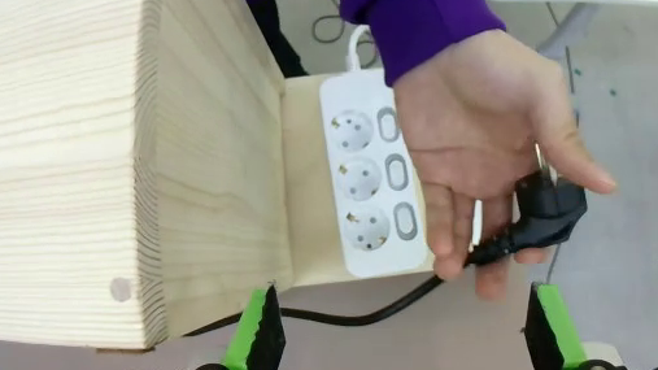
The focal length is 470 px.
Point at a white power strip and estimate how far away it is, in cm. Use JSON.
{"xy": [373, 173], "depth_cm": 39.4}
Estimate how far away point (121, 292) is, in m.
0.13
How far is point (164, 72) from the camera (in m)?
0.17
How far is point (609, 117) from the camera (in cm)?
145.7
